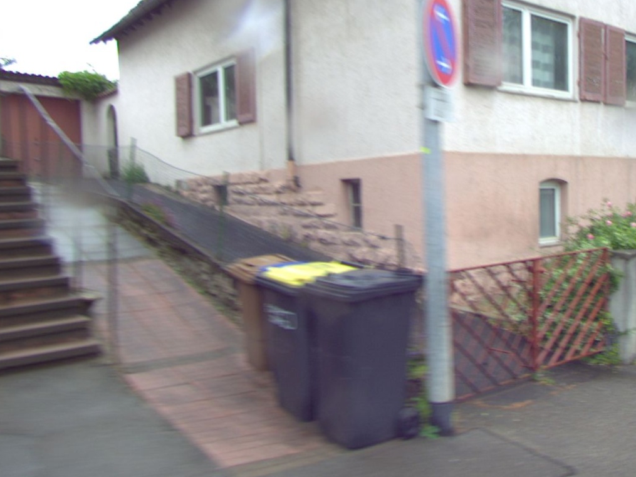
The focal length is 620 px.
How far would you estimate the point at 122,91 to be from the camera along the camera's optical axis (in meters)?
16.8

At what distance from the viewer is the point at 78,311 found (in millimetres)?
6363

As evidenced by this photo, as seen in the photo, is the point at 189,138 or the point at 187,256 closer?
the point at 187,256

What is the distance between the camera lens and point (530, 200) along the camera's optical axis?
8.77 m

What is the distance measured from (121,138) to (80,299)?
1187 cm

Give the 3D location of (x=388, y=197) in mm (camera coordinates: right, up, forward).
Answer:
(967, 542, 8414)

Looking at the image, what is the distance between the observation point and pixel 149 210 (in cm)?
935

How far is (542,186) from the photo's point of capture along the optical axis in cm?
922

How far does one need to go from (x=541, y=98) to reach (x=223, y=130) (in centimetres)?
614

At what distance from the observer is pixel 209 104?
13664mm

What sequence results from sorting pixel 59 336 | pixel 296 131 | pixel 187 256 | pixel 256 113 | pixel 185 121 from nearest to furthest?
pixel 59 336, pixel 187 256, pixel 296 131, pixel 256 113, pixel 185 121

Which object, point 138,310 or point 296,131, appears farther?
point 296,131

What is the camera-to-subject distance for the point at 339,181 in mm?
9292

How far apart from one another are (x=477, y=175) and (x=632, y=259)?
108 inches

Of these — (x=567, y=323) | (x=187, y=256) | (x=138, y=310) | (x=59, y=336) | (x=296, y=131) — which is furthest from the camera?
(x=296, y=131)

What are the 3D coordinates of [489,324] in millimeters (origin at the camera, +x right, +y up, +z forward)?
(1930, -929, 6847)

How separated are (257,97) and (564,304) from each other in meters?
6.90

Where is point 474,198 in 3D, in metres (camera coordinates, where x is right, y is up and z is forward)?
(2.09, 0.52, 8.10)

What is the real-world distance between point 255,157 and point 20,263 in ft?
18.1

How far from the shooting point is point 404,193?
26.8 feet

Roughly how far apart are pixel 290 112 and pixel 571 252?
5306mm

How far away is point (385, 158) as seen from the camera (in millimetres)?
8406
